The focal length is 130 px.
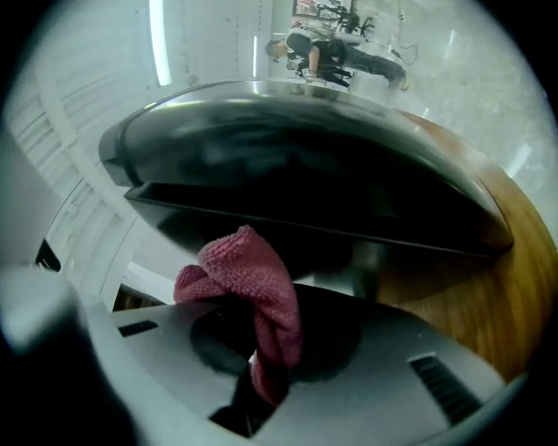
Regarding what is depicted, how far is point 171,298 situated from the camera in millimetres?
863
